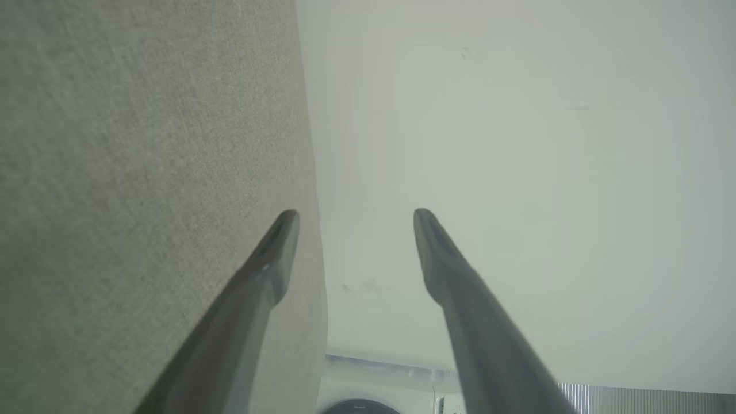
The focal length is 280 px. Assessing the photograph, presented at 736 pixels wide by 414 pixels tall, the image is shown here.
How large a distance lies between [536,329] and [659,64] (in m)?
0.866

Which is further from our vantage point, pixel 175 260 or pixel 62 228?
pixel 175 260

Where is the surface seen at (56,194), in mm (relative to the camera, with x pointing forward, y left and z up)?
(93, 111, 1)

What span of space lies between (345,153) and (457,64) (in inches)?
11.82

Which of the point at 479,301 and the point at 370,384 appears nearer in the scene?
the point at 479,301

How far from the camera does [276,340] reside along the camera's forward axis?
296 mm

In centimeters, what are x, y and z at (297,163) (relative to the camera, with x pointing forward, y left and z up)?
(31.7, 7.8, 3.9)

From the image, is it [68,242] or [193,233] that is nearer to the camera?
[68,242]

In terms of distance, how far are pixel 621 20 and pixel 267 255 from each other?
69.4cm

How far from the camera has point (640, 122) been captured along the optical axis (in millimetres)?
553

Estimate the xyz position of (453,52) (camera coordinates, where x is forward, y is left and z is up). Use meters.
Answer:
(0.521, -0.163, 0.274)

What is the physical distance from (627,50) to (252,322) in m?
0.724

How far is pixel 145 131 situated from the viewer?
125 mm

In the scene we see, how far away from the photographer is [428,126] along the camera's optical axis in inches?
23.87

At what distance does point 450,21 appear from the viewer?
0.493 meters

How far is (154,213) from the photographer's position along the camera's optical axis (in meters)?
0.134

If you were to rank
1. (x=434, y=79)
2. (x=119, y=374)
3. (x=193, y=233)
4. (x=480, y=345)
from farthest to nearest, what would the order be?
(x=434, y=79)
(x=193, y=233)
(x=119, y=374)
(x=480, y=345)

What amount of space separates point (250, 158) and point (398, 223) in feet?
1.938

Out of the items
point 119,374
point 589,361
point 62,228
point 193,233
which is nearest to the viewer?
point 62,228

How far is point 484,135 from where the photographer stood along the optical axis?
0.607 m

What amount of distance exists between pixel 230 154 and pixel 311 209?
19.8cm

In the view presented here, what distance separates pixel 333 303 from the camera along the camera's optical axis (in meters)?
1.013

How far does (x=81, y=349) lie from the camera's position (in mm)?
107
